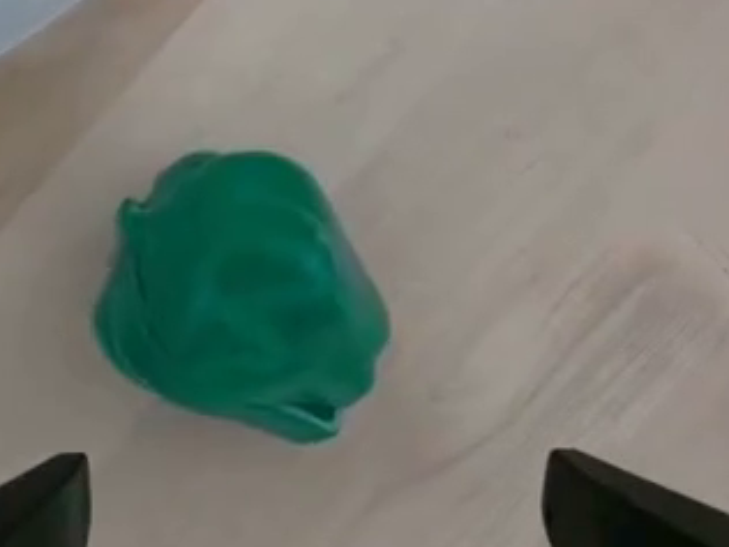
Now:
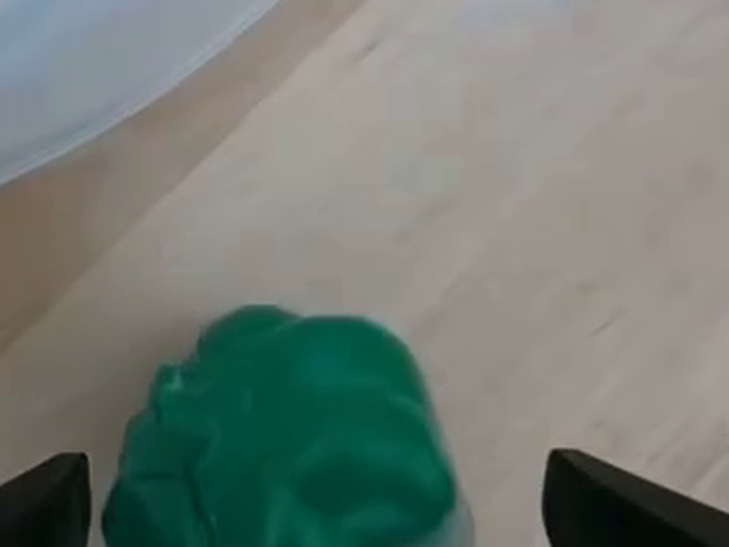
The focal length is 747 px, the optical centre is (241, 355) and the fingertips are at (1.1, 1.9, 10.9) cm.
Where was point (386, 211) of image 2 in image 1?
[330, 71]
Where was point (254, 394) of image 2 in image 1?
[184, 211]
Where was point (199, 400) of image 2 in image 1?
[145, 219]
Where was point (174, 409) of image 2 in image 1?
[130, 229]
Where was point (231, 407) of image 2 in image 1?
[165, 221]
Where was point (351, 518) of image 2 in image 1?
[259, 296]
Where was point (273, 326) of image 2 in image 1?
[204, 162]
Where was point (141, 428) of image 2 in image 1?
[120, 251]
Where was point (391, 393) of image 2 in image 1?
[291, 206]
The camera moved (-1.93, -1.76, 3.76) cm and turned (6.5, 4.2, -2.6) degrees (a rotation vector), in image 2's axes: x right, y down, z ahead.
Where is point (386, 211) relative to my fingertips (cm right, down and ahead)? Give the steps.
Same point in image 1: (330, 71)
Lens distortion: small
With the camera's turn undone = (330, 71) rotated by (-6.5, -4.2, 2.6) degrees = (283, 169)
Disparity in x = 283 − 386 = -103 px
Pixels from centre = 283 − 241 = 42 px
Depth = (focal length × move right − pixels from centre × move ahead) / disparity = (747 × (-1.93) − 42 × 3.76) / (-103) = (-1441.71 − 157.92) / (-103) = -1599.63 / (-103) = 15.5 cm
Right of the camera = (x − centre x) × depth / focal length = (386 − 241) × 15.5 / 747 = 3.0 cm
Down from the camera = (y − centre y) × depth / focal length = (211 − 355) × 15.5 / 747 = -3.0 cm
Offset = (right, down, depth) − fingertips = (3.0, -3.0, 15.5) − (1.1, 1.9, 10.9) = (1.9, -4.9, 4.6) cm
Between the fingers? no
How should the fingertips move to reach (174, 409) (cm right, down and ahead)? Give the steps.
Same point in image 1: (130, 229)
Lens distortion: small
With the camera's turn undone = (130, 229) rotated by (-6.5, -4.2, 2.6) degrees = (79, 308)
Disparity in y = 308 − 409 = -101 px
Pixels from centre = 308 − 355 = -47 px
Depth = (focal length × move down − pixels from centre × move ahead) / disparity = (747 × (-1.76) − (-47) × 3.76) / (-101) = (-1314.72 − (-176.72)) / (-101) = -1138 / (-101) = 11.3 cm
Right of the camera = (x − centre x) × depth / focal length = (174 − 241) × 11.3 / 747 = -1.0 cm
Down from the camera = (y − centre y) × depth / focal length = (409 − 355) × 11.3 / 747 = 0.8 cm
Offset = (right, down, depth) − fingertips = (-1.0, 0.8, 11.3) − (1.1, 1.9, 10.9) = (-2.1, -1.1, 0.4) cm
Between the fingers? maybe
